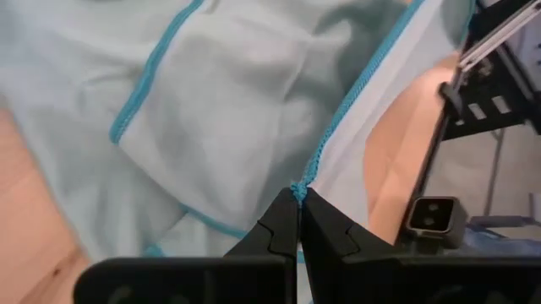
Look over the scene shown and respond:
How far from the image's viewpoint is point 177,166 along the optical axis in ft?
0.60

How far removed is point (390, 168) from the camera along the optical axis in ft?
1.01

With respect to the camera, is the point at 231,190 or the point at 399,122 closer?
the point at 231,190

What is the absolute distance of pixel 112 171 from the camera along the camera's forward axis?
6.76 inches

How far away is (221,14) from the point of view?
8.74 inches

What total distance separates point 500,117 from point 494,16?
228 millimetres

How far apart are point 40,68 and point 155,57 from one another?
0.217 feet

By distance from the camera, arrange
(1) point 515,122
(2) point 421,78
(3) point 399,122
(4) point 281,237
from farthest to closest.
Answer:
1. (1) point 515,122
2. (2) point 421,78
3. (3) point 399,122
4. (4) point 281,237

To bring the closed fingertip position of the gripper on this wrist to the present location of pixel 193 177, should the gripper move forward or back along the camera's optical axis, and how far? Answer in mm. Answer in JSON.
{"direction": "forward", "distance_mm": 75}

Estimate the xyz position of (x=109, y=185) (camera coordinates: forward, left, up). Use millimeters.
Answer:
(169, 102, -19)

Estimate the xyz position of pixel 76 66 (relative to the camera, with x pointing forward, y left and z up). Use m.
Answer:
(0.172, 0.125, 0.056)

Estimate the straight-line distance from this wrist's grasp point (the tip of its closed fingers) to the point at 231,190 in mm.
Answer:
88

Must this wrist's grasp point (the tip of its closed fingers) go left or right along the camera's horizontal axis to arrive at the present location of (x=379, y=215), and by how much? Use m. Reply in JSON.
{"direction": "right", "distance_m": 0.102}

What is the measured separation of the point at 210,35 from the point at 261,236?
0.18 metres

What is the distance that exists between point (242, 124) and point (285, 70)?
6.2 centimetres

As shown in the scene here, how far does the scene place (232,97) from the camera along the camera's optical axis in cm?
20.7

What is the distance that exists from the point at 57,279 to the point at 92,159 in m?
0.07

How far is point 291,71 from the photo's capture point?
0.23 m

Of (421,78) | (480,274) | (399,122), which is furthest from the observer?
(421,78)

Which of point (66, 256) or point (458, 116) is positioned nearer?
point (66, 256)

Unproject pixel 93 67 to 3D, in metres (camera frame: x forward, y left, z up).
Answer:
(0.176, 0.117, 0.057)

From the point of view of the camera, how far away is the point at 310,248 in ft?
0.28

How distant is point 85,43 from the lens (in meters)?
0.17

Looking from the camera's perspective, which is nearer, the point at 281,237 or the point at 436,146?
the point at 281,237

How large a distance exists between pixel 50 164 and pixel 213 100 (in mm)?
106

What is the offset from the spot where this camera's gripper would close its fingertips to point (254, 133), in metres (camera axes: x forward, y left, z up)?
(0.096, 0.024, 0.036)

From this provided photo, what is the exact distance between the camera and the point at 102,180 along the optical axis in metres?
0.17
